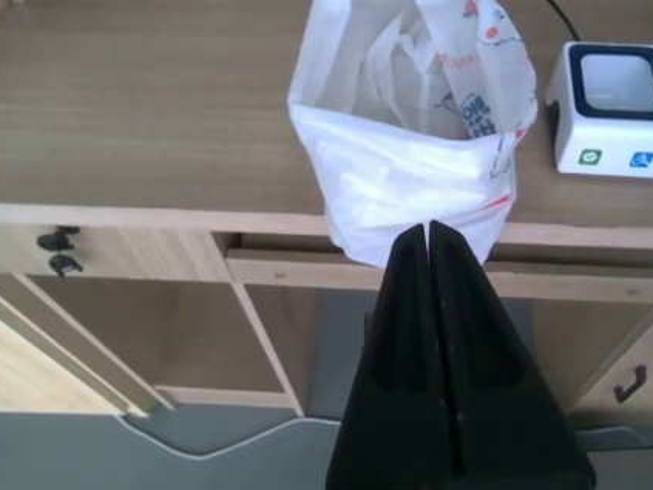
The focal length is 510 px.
Is the spot at pixel (338, 42) or the spot at pixel (263, 364) the nearer one?
The spot at pixel (338, 42).
The spot at pixel (93, 255) from the spot at pixel (263, 364), distance?
Around 52.9 cm.
For this image, determine the depth of the spot at pixel (130, 489).
Around 104.6 cm.
